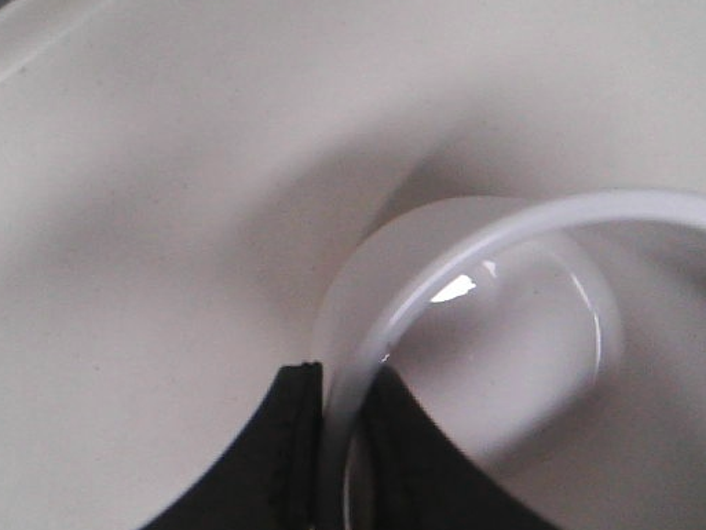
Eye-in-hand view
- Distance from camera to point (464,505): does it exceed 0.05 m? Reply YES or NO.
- YES
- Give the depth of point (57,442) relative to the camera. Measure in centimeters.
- roughly 18.3 cm
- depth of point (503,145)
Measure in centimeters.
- roughly 19.4 cm
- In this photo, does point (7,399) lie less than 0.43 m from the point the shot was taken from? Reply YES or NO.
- YES
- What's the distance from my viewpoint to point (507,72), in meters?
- roughly 0.193 m
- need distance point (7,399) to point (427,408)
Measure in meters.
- roughly 0.115 m
